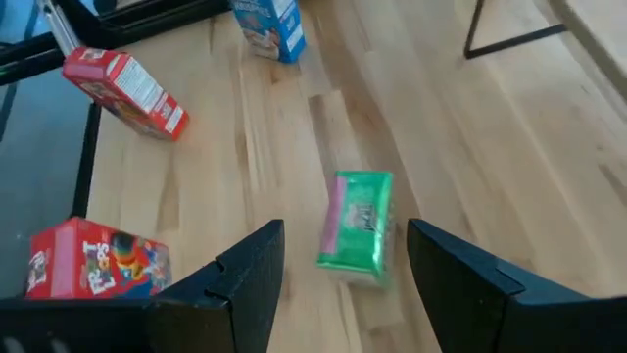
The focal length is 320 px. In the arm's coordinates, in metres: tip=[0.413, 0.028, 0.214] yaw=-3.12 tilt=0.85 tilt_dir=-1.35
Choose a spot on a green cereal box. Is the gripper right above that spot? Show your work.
Green cereal box: pixel (356, 249)
Spot straight below the gripper: (372, 279)
Gap right in the picture ~ -0.009 m
Gap up in the picture ~ 0.017 m
Picture right, in the arm's axes = (cos(yaw), sin(yaw)) = (cos(-3.12), sin(-3.12)) = (-1.000, -0.022)
Picture up, in the arm's axes = (-sin(yaw), cos(yaw)) = (0.022, -1.000)
Move = gap right * picture right + gap up * picture up = -0.009 * (-1.000, -0.022) + 0.017 * (0.022, -1.000) = (0.009, -0.017) m
New position = tip + move = (0.413, 0.028) + (0.009, -0.017) = (0.422, 0.011) m
Length of the move = sqrt(0.009**2 + (-0.017)**2) = 0.019 m
Lined up (within 0.02 m)? 0.019 < 0.02, so yes
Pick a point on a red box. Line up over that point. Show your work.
Red box: pixel (108, 74)
Spot straight below the gripper: (372, 279)
Gap right in the picture ~ -0.254 m
Gap up in the picture ~ 0.209 m
Picture right, in the arm's axes = (cos(yaw), sin(yaw)) = (cos(-3.12), sin(-3.12)) = (-1.000, -0.022)
Picture up, in the arm's axes = (-sin(yaw), cos(yaw)) = (0.022, -1.000)
Move = gap right * picture right + gap up * picture up = -0.254 * (-1.000, -0.022) + 0.209 * (0.022, -1.000) = (0.259, -0.203) m
New position = tip + move = (0.413, 0.028) + (0.259, -0.203) = (0.672, -0.175) m
Length of the move = sqrt(0.259**2 + (-0.203)**2) = 0.329 m
Lined up before moving (within 0.02 m)? 0.329 >= 0.02, so no
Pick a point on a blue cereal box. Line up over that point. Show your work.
Blue cereal box: pixel (268, 18)
Spot straight below the gripper: (372, 279)
Gap right in the picture ~ -0.103 m
Gap up in the picture ~ 0.311 m
Picture right, in the arm's axes = (cos(yaw), sin(yaw)) = (cos(-3.12), sin(-3.12)) = (-1.000, -0.022)
Picture up, in the arm's axes = (-sin(yaw), cos(yaw)) = (0.022, -1.000)
Move = gap right * picture right + gap up * picture up = -0.103 * (-1.000, -0.022) + 0.311 * (0.022, -1.000) = (0.110, -0.309) m
New position = tip + move = (0.413, 0.028) + (0.110, -0.309) = (0.523, -0.281) m
Length of the move = sqrt(0.110**2 + (-0.309)**2) = 0.328 m
Lined up before moving (within 0.02 m)? 0.328 >= 0.02, so no
